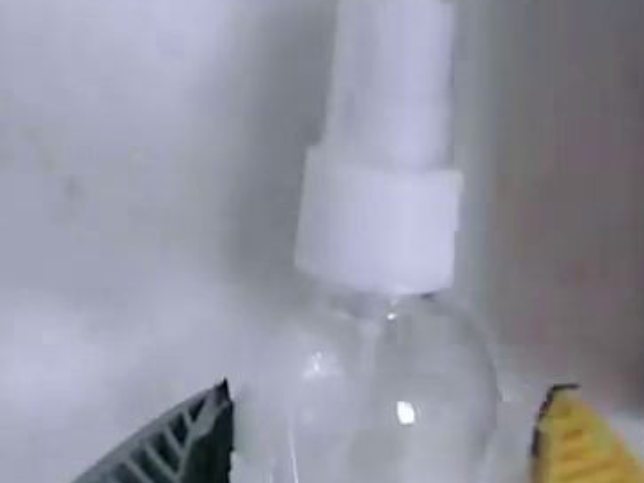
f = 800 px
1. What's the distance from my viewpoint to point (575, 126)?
5.2 inches.
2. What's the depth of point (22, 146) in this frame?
5.1 inches, roughly.
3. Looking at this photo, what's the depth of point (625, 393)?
5.8 inches, roughly.
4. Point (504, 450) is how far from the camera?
Roughly 5.9 inches from the viewpoint.
